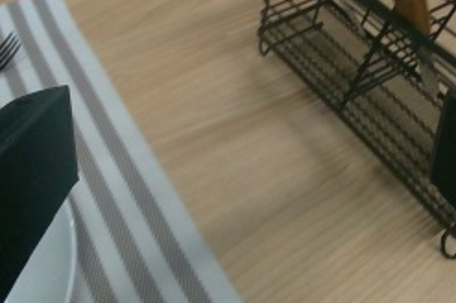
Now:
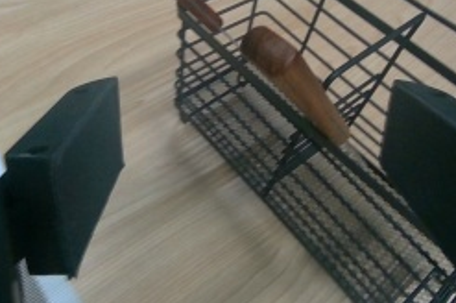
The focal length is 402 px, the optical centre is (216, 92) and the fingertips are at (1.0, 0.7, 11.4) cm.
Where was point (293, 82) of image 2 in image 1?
out of view
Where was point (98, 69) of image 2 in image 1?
[186, 8]
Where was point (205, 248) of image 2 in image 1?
[282, 156]
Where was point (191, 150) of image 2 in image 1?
[269, 78]
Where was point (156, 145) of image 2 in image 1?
[237, 71]
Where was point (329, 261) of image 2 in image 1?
[401, 173]
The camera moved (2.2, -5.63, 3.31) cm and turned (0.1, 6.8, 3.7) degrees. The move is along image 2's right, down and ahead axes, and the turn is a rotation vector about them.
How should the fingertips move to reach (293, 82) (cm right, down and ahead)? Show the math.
Match in image 1: out of view, so can't triangulate
Depth by eye ≈ 11.2 cm
Right of the camera = (x - centre x) · depth / focal length = (293 - 216) · 11.2 / 402 = 2.1 cm
Down from the camera = (y - centre y) · depth / focal length = (82 - 92) · 11.2 / 402 = -0.3 cm
Offset = (right, down, depth) - fingertips = (2.1, -0.3, 11.2) - (1.0, 0.7, 11.4) = (1.1, -1.0, -0.2) cm
Would closing now pinch that exact spot? maybe
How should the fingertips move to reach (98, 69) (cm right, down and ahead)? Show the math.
Match in image 1: (186, 8)
Lens distortion: small
Without the rotation = (186, 8) rotated by (-0.1, -6.8, -3.7) degrees = (132, 11)
Disparity in y = 11 - 69 = -58 px
Pixels from centre = 11 - 92 = -81 px
Depth = (focal length · move down - pixels from centre · move ahead) / disparity = (402 · (-5.63) - (-81) · 3.31) / (-58) = (-2263.26 - (-268.11)) / (-58) = -1995.15 / (-58) = 34.4 cm
Right of the camera = (x - centre x) · depth / focal length = (98 - 216) · 34.4 / 402 = -10.1 cm
Down from the camera = (y - centre y) · depth / focal length = (69 - 92) · 34.4 / 402 = -2.0 cm
Offset = (right, down, depth) - fingertips = (-10.1, -2.0, 34.4) - (1.0, 0.7, 11.4) = (-11.1, -2.7, 23.0) cm
Would closing now pinch that exact spot? no
